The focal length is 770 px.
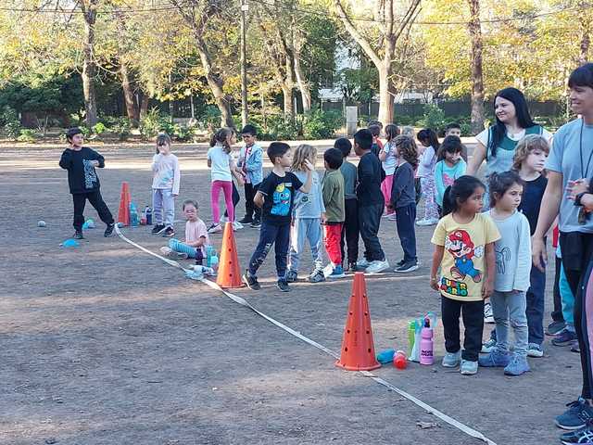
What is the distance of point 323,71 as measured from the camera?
6675cm

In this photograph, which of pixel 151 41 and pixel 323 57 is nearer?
pixel 151 41

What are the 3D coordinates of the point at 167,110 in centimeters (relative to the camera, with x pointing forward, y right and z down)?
(6550, -1102, -952)

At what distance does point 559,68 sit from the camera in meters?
52.0

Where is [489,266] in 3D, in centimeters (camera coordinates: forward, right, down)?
(567, 143, 32)

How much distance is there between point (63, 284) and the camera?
30.1ft

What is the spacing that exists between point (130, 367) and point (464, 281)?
266 centimetres

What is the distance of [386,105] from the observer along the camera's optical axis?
122 ft

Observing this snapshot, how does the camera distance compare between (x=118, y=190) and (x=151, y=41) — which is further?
(x=151, y=41)

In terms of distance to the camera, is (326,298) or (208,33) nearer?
(326,298)

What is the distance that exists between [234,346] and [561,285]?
9.06 feet

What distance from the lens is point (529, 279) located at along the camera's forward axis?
5.97 meters

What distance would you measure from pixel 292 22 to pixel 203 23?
9.86 m

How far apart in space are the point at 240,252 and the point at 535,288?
562 centimetres

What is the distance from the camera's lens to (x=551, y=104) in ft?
219

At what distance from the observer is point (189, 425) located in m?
4.77

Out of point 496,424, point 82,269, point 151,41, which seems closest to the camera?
point 496,424

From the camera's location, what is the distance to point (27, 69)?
47625 millimetres

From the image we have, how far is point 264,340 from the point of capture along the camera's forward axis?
6.72 meters

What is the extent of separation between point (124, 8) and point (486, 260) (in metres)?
39.5

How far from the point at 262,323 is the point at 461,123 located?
160 feet

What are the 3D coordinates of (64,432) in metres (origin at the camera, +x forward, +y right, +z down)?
(4.71, -1.42, 1.29)

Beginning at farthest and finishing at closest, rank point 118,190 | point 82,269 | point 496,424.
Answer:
1. point 118,190
2. point 82,269
3. point 496,424
